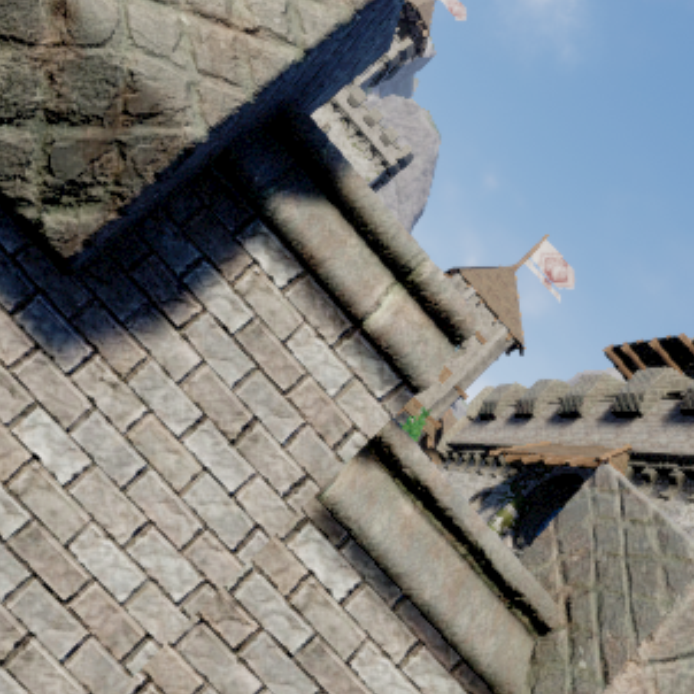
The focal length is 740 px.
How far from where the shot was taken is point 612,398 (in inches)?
1009

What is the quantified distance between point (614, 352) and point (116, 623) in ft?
131

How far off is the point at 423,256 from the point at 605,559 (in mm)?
1730

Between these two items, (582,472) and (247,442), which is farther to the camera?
(582,472)

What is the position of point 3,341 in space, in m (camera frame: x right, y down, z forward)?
(-1.36, -0.02, 2.81)

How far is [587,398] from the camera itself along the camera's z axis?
2624cm

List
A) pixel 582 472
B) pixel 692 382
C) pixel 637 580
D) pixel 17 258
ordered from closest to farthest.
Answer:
pixel 17 258 → pixel 637 580 → pixel 692 382 → pixel 582 472

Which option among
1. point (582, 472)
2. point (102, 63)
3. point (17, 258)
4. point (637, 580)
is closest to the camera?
point (102, 63)

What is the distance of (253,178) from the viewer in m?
3.11

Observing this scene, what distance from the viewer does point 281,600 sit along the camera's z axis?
121 inches

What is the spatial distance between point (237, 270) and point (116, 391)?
72 centimetres

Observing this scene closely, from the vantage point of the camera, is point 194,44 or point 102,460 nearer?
point 194,44

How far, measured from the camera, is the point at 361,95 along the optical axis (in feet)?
249

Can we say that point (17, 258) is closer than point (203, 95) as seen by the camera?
No

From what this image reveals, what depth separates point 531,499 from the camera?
995 inches

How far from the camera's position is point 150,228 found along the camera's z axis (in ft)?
9.97

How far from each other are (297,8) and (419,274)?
125cm

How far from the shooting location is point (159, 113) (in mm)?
2595

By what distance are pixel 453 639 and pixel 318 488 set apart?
2.94 ft

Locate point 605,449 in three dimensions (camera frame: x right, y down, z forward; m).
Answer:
(7.81, 3.13, 22.99)

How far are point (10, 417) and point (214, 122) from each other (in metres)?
1.38

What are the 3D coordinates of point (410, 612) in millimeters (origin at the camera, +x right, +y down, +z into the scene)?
(267, 1174, 3257)

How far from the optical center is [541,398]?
2911 centimetres
